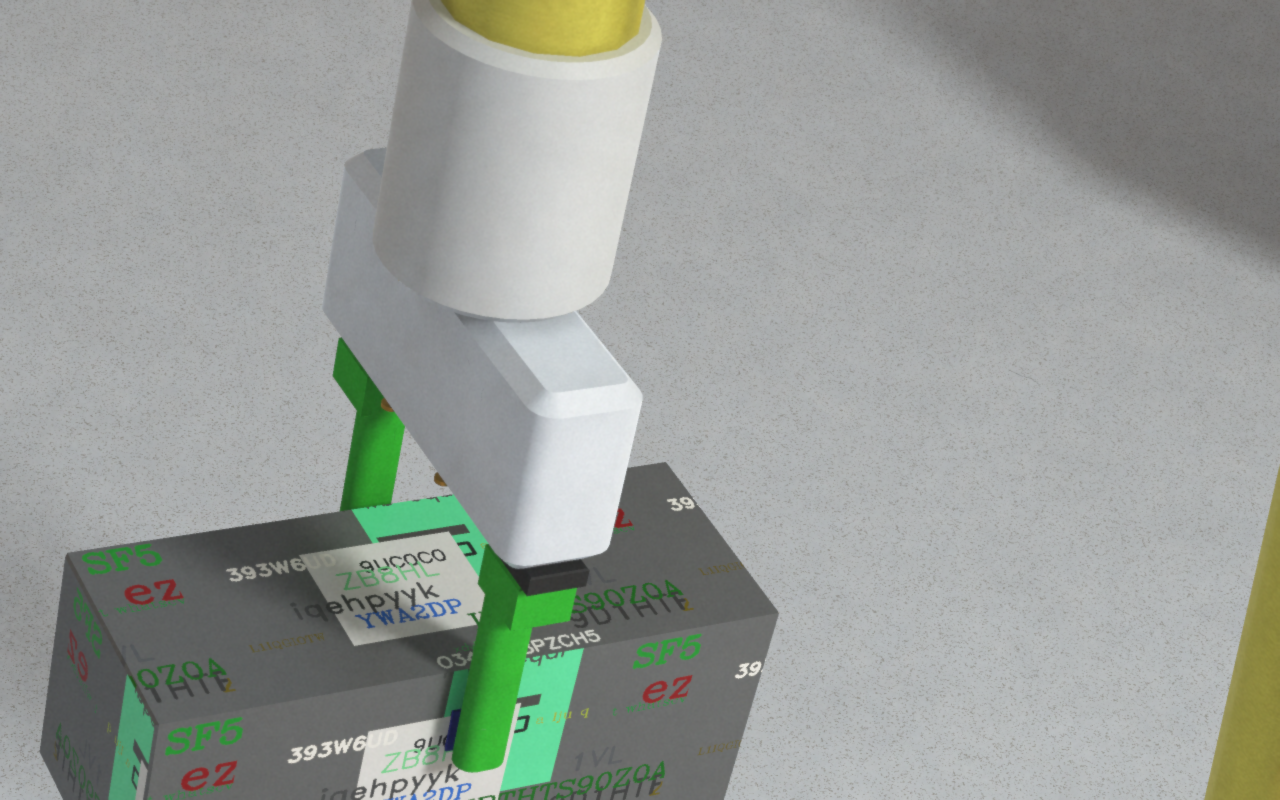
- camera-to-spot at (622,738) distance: 36.2 in
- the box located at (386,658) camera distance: 34.2 in
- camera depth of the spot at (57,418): 59.9 in
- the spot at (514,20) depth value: 30.6 in
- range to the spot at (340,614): 34.6 in
